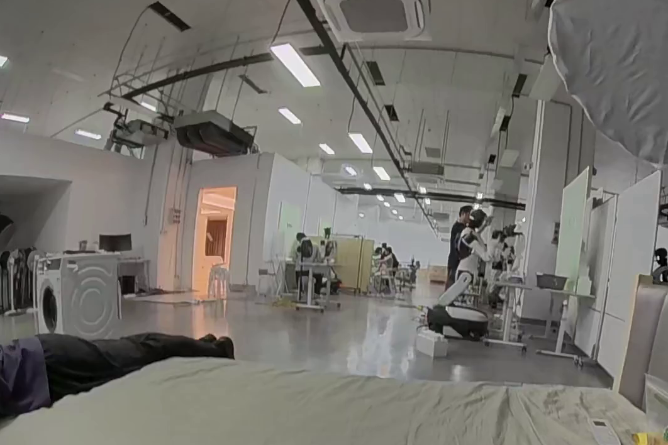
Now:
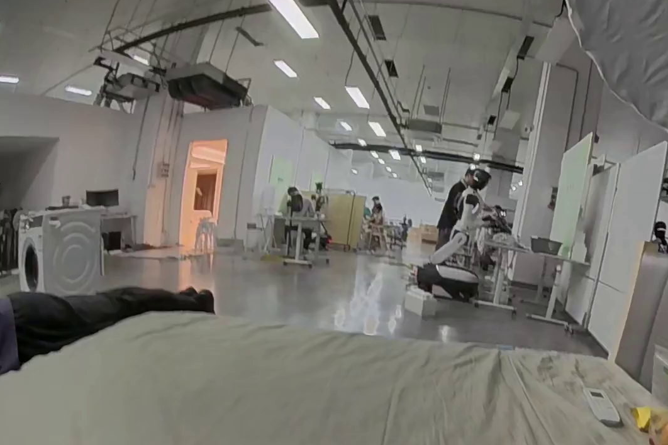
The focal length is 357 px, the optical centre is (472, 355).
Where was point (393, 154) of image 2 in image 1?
[398, 197]
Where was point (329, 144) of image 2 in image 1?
[335, 190]
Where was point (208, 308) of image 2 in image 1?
[229, 354]
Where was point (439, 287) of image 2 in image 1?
[450, 327]
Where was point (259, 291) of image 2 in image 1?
[272, 336]
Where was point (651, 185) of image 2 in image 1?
[649, 214]
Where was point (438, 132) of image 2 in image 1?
[440, 173]
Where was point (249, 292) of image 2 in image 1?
[262, 337]
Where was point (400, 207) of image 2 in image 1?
[408, 249]
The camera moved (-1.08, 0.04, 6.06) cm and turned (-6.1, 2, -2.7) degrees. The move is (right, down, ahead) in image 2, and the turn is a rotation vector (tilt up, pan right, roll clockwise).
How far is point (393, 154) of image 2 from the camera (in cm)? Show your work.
Same point in image 1: (398, 197)
Lens distortion: too large to triangulate
Depth by eye ~ 660.6 cm
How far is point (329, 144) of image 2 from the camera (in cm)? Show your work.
Same point in image 1: (335, 190)
Lens distortion: too large to triangulate
Depth by eye ~ 650.0 cm
